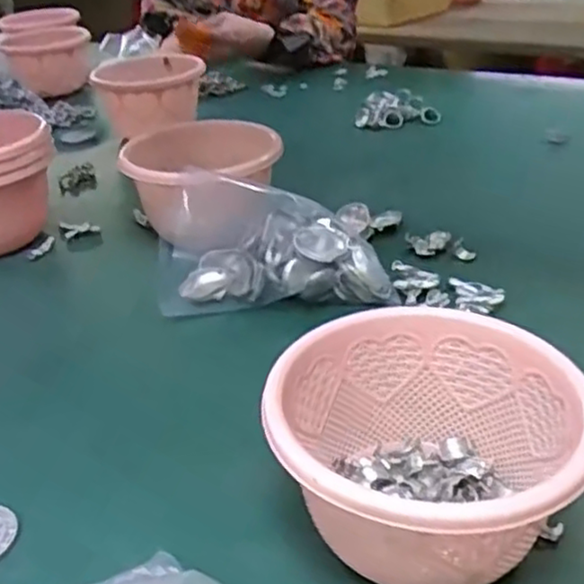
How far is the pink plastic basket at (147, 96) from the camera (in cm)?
97.3
